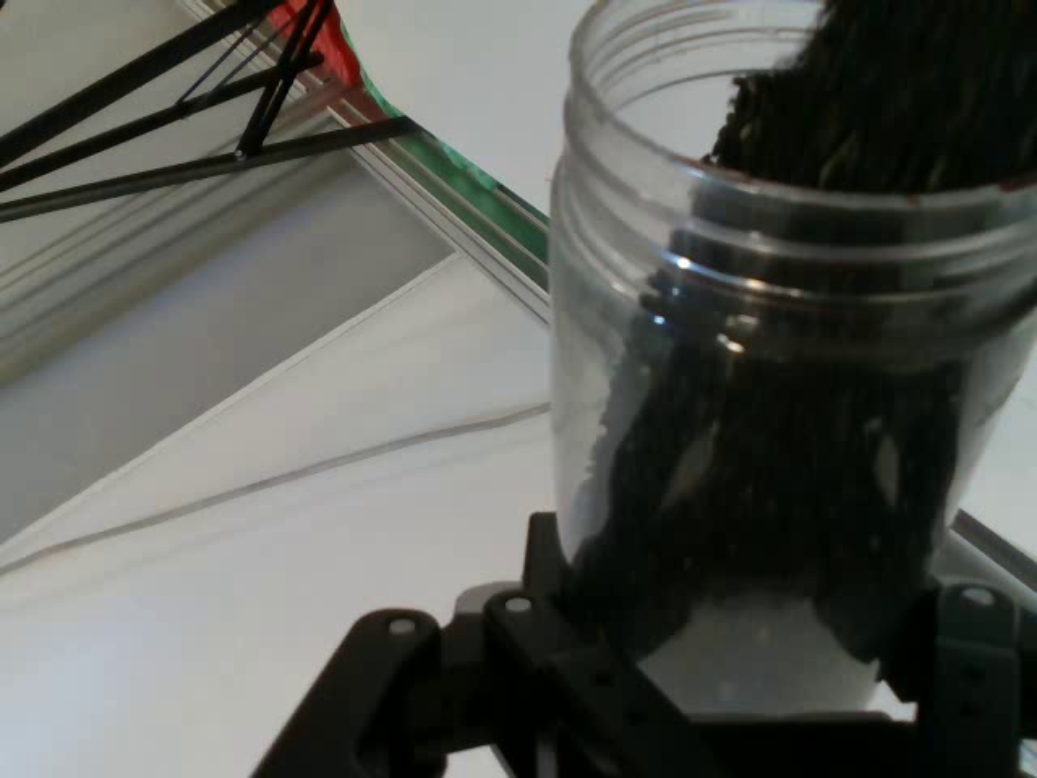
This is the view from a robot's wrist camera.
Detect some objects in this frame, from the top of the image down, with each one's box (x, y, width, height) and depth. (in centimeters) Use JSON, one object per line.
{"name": "black metal frame", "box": [0, 0, 416, 224], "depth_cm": 94.5}
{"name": "red cloth", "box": [269, 0, 92, 86], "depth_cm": 107.5}

